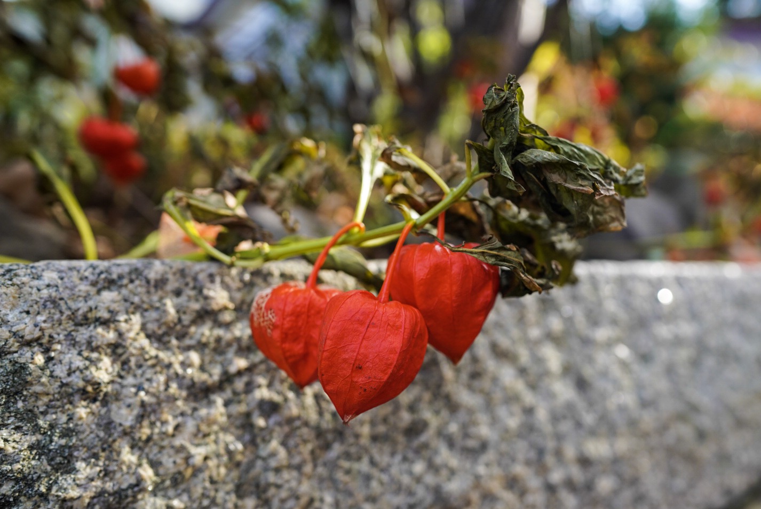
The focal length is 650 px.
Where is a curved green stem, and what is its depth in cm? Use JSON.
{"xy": [368, 235], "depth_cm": 30.8}
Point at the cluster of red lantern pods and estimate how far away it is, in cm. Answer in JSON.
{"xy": [376, 325], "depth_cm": 25.3}
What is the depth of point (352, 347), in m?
0.252
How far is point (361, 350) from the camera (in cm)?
25.2
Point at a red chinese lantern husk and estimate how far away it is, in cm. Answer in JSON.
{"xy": [446, 292], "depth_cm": 26.8}
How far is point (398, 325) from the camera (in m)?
0.254
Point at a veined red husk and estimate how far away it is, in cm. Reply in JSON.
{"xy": [369, 350], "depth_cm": 25.2}
